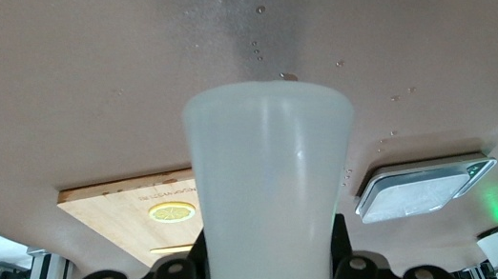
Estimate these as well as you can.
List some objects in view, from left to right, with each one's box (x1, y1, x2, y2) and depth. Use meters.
wooden cutting board: [57, 169, 203, 267], 0.456 m
yellow lemon slice: [149, 202, 196, 223], 0.480 m

